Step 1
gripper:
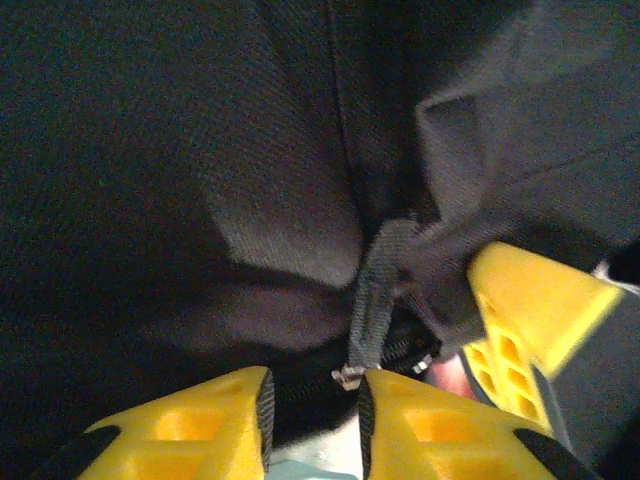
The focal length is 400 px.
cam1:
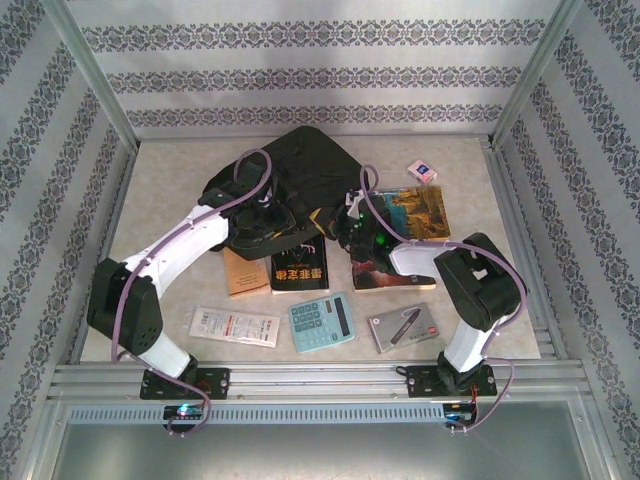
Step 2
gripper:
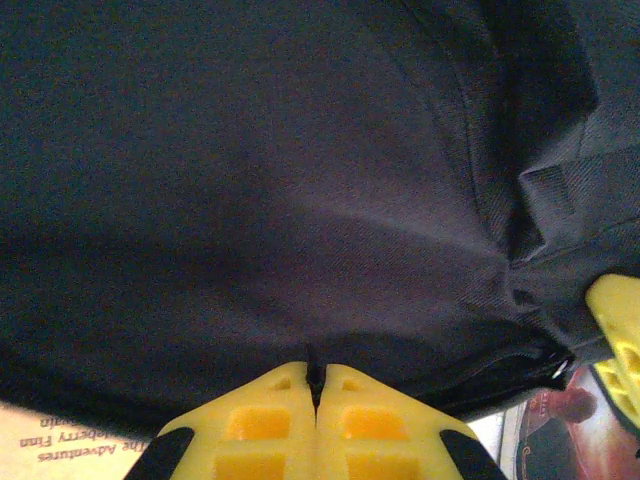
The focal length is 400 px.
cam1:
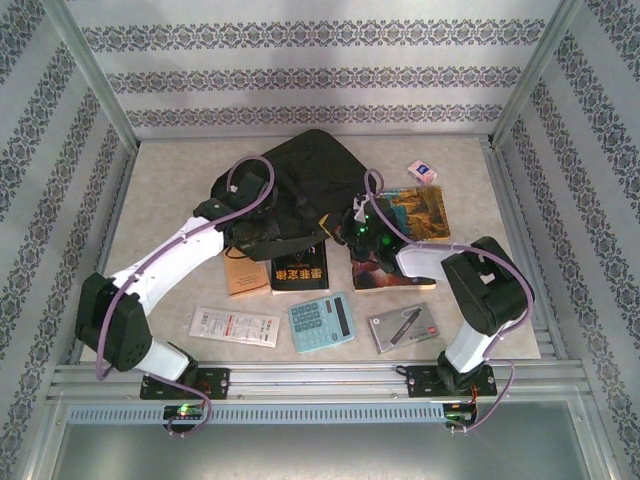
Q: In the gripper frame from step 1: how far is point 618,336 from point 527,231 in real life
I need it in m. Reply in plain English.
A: Taking depth into account, point 527,231 and point 618,336 are 0.039 meters apart.
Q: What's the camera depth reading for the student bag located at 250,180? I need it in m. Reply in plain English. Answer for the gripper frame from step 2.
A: Relative to the camera, the student bag located at 250,180 sits at a depth of 0.160 meters.
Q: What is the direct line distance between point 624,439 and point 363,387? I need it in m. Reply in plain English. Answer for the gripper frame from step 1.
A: distance from point 624,439 to point 363,387 is roughly 0.094 meters
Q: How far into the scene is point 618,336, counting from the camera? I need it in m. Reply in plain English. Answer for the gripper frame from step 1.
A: The depth of point 618,336 is 0.114 meters.
